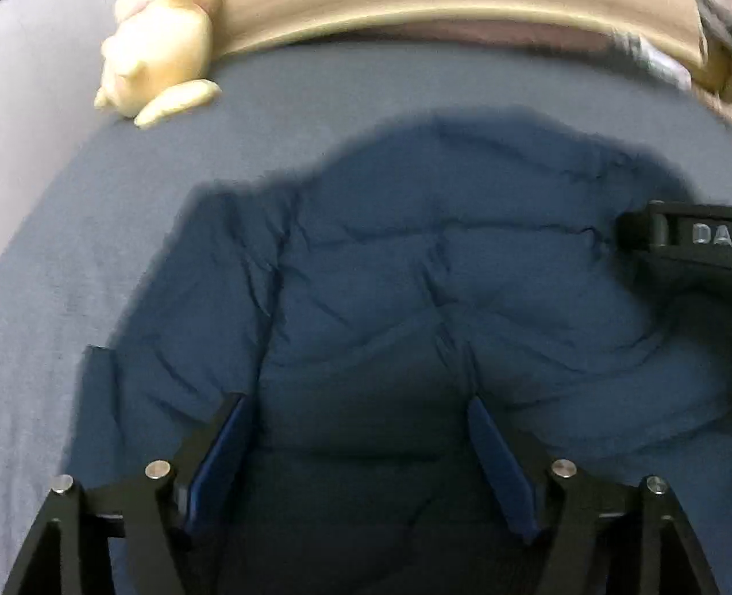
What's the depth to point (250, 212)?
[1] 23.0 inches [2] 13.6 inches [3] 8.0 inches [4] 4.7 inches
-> 3
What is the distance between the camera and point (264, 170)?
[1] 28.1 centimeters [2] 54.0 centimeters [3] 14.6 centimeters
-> 1
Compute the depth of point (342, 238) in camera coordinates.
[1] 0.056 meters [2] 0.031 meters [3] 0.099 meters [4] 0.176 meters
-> 4
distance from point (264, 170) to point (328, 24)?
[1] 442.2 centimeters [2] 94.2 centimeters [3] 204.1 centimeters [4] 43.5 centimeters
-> 4
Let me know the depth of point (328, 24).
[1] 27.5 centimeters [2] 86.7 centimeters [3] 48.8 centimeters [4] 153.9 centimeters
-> 3
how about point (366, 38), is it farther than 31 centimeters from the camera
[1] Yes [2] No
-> 1
